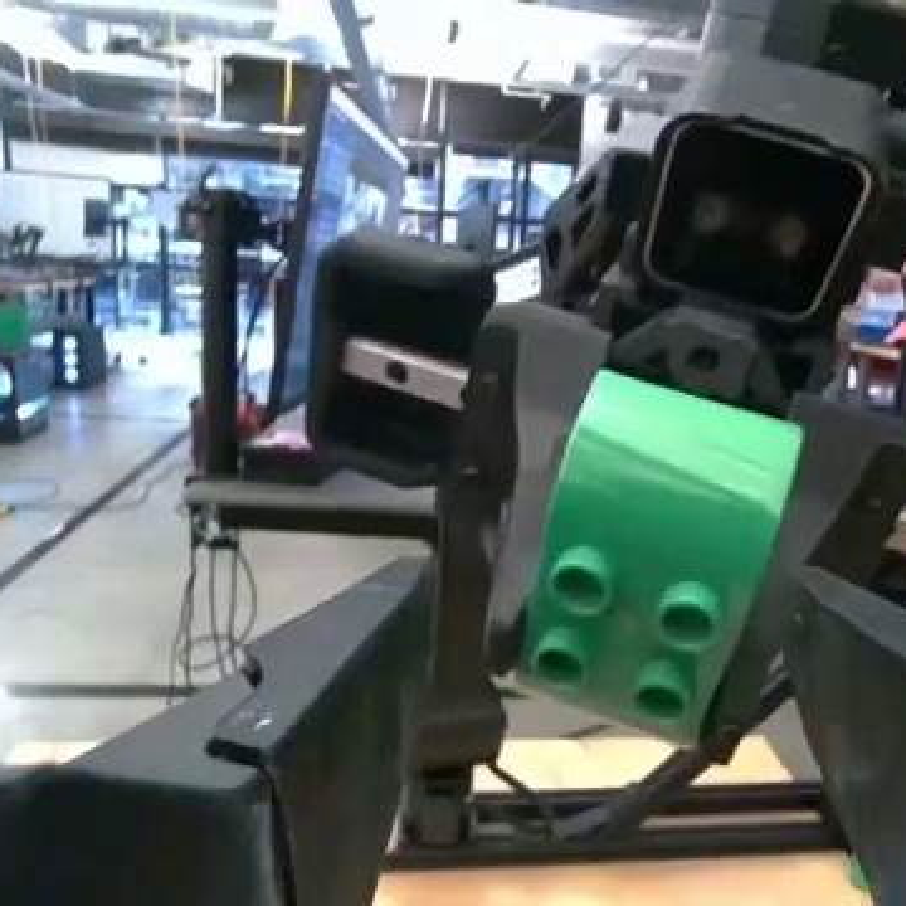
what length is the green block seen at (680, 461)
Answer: 5.4 cm
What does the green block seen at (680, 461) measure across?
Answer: 3.2 cm
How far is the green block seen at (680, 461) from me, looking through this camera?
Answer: 11.7 cm
